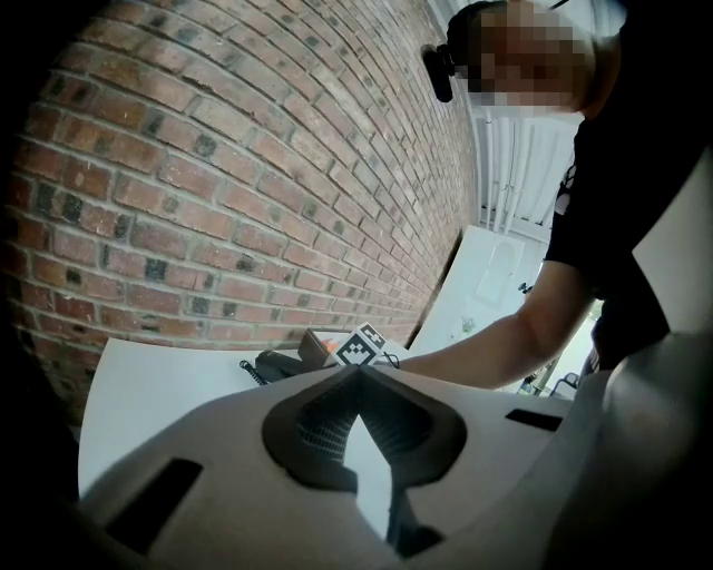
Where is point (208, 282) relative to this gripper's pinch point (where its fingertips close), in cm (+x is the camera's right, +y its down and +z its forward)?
(-31.4, -5.1, 17.5)

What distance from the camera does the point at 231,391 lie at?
26.0 cm

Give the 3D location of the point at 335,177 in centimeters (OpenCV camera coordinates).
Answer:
(-5.3, -27.4, 40.1)

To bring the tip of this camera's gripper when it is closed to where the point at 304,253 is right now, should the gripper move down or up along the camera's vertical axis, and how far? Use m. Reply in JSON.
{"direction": "up", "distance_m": 0.128}

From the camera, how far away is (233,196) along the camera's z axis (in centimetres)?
26.1

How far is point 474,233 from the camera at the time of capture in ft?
4.602

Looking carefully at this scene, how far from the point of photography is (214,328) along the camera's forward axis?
1.051ft

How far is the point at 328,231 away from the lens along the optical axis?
17.95 inches

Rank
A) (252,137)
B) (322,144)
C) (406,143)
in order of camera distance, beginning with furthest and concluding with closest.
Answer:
1. (406,143)
2. (322,144)
3. (252,137)

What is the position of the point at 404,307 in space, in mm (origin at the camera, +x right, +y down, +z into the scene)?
(342, 187, 1146)

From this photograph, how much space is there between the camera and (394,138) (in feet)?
1.559

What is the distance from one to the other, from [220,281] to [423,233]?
0.948m

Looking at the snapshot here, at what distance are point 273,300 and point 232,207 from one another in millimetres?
243

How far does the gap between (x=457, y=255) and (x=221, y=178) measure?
1718mm

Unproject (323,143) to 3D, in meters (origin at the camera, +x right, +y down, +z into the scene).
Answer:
(-0.078, -0.335, 0.335)

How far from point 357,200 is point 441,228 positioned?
870 mm

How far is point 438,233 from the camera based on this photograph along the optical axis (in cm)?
107.6

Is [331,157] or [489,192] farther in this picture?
[489,192]

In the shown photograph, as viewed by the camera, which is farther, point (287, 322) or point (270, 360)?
point (287, 322)

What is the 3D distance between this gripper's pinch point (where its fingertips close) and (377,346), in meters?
0.176

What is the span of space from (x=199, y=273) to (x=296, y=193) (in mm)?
271

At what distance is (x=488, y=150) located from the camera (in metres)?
1.053

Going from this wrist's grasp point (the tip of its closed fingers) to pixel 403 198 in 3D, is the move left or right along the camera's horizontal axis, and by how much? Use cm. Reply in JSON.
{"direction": "right", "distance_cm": 19.1}

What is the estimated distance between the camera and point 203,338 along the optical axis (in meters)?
0.304

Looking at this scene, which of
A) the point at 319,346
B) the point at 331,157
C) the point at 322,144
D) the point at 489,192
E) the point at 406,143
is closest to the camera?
the point at 322,144

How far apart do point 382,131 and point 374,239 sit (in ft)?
1.227
